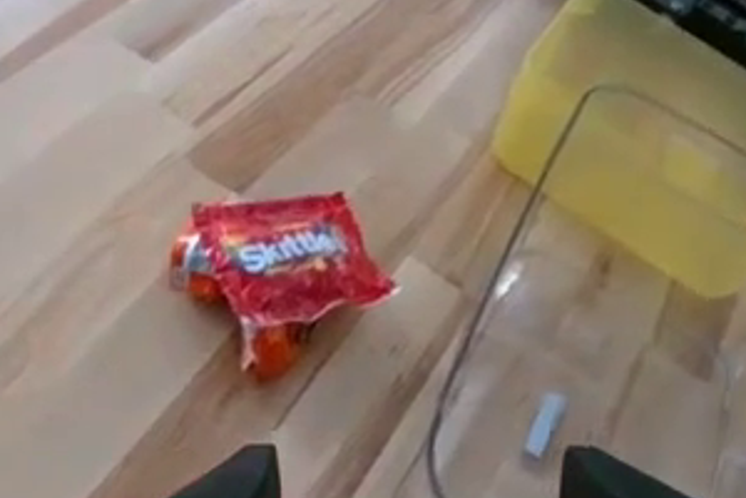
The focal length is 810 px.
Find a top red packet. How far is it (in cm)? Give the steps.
Position in the image: (287, 250)
Opposite edges: (213, 267), (367, 253)
Span in pixels = √((367 − 213)² + (267 − 253)²) = 155 px
Physical span ≈ 7.5 cm
Depth = focal length × physical span / span in pixels = 810 × 7.5 / 155 = 39.2 cm
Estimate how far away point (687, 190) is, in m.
0.43
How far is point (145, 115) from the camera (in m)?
0.43
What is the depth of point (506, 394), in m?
0.41
